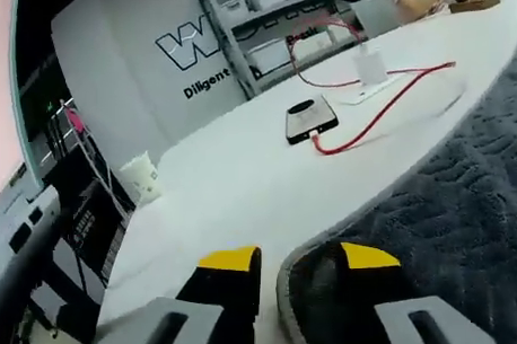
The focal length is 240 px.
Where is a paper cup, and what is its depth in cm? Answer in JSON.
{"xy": [139, 179], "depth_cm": 38.0}
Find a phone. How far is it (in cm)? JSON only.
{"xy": [310, 117], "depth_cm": 37.3}
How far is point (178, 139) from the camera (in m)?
2.318
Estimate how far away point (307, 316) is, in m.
0.104
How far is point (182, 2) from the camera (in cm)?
203.8
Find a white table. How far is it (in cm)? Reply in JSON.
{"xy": [234, 182], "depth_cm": 31.5}
